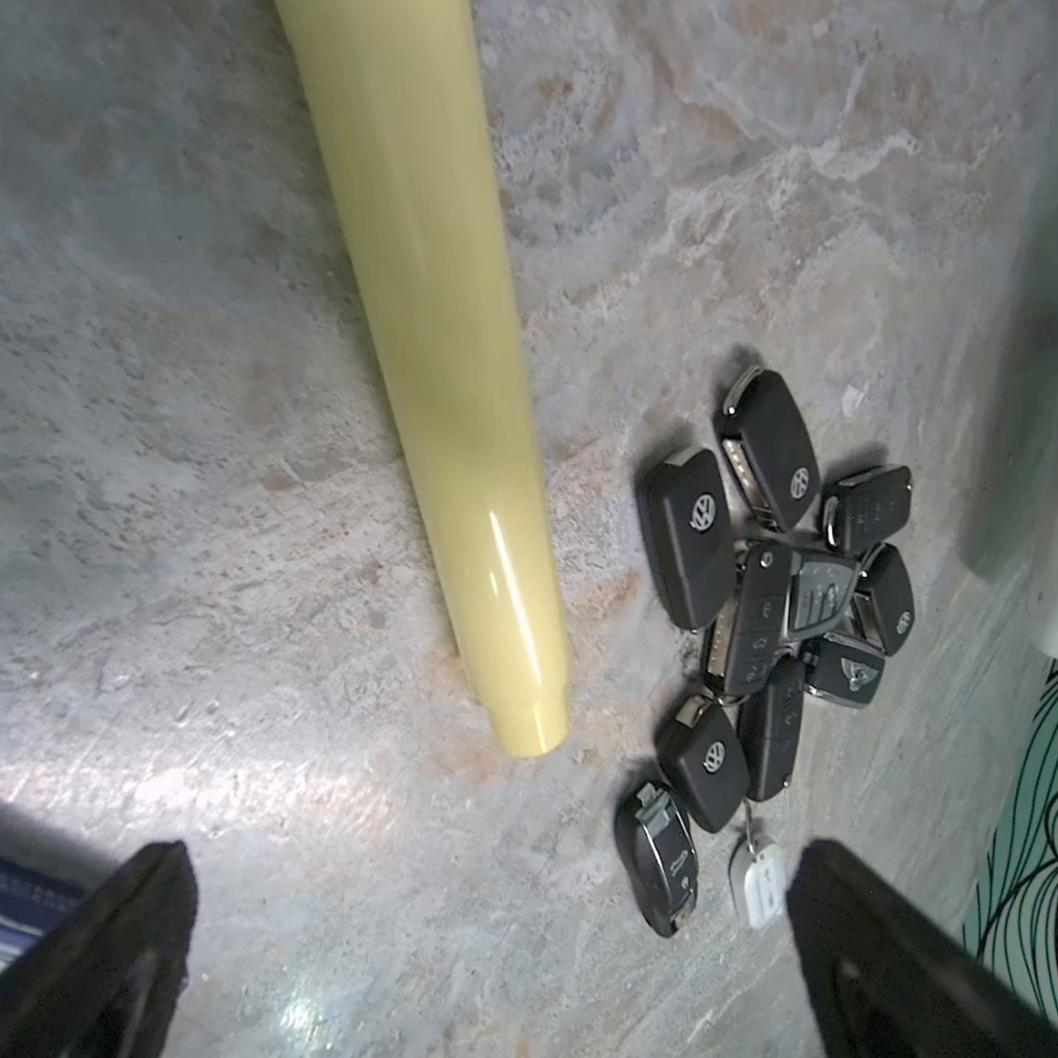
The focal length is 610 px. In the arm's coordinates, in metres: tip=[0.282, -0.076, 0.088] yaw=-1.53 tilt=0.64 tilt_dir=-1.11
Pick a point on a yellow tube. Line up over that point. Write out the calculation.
Yellow tube: at (379, 23)
Spot straight below the gripper: (313, 670)
Offset right in the picture ≈ 0.009 m
Offset up in the picture ≈ 0.128 m
Picture right, in the arm's axes = (cos(yaw), sin(yaw)) = (cos(-1.53), sin(-1.53)) = (0.041, -0.999)
Picture up, in the arm's axes = (-sin(yaw), cos(yaw)) = (0.999, 0.041)
Move = offset right × picture right + offset up × picture up = 0.009 × (0.041, -0.999) + 0.128 × (0.999, 0.041) = (0.128, -0.004) m
Goal = tip + move = (0.282, -0.076) + (0.128, -0.004) = (0.410, -0.080) m
Length of the move = √(0.128² + (-0.004)²) = 0.128 m
Lined up already (within 0.02 m)? 0.128 ≥ 0.02, so no
